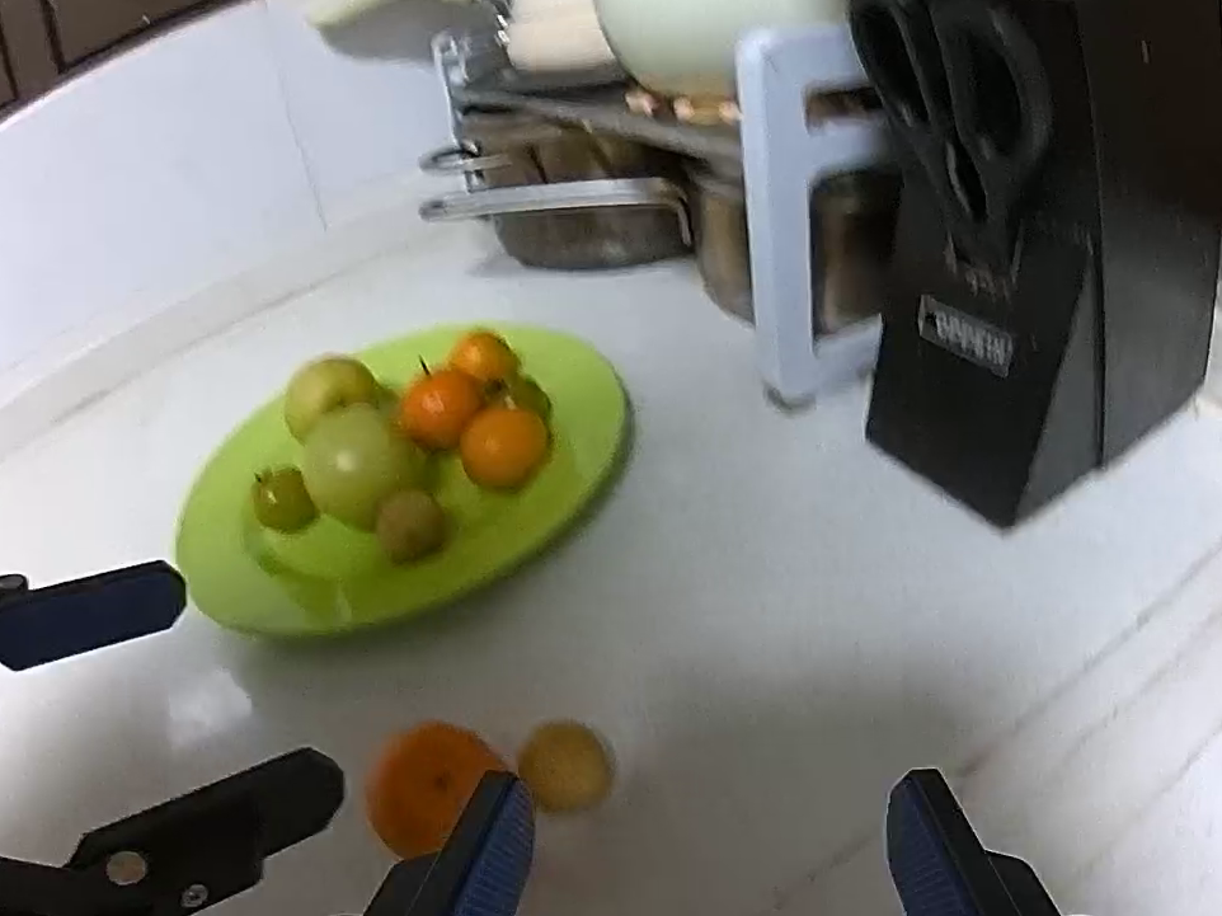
To guide a person at the camera from the small brownish-yellow round fruit @ column 568, row 769 to the green fruit @ column 363, row 460, do I say go right or left?
Left.

Suppose the image is mirrored across its horizontal midline. Is the green plate @ column 320, row 579 then right or left of centre?
Left.

Taking the top-left corner as the origin, which would have the minimum y pixel coordinate, the small brownish-yellow round fruit @ column 568, row 769 or the green fruit @ column 363, row 460?
The green fruit.

Looking at this photo's reflection in a mirror, which side of the picture is the green fruit @ column 363, row 460 on, left or right?
Right.

Where would the orange @ column 427, row 775 land, bottom or top, once the image is given a quarter-turn clockwise?
Top.

